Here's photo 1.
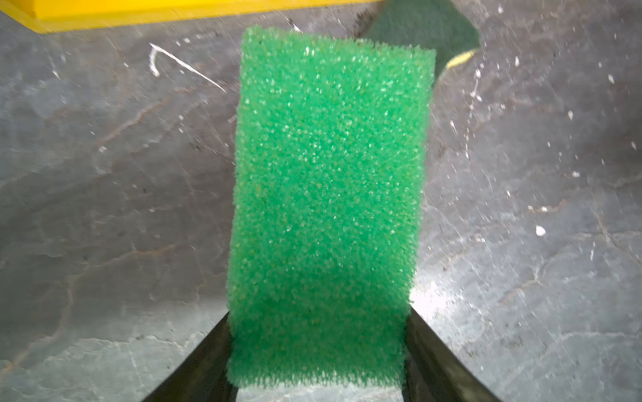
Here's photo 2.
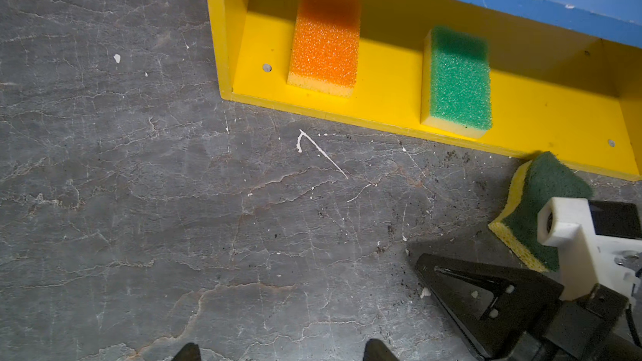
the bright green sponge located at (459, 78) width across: 2.9 in
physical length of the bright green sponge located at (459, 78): 4.6 in
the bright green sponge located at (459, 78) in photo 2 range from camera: 10.9 in
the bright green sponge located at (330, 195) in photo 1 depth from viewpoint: 3.0 in
